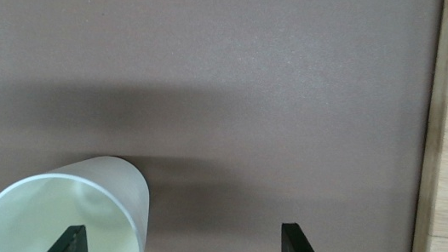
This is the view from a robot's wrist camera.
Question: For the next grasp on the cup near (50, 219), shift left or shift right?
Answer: Left for the cup near (50, 219).

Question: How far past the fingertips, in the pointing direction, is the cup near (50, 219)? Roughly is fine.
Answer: Roughly 0.03 m ahead of the tips.

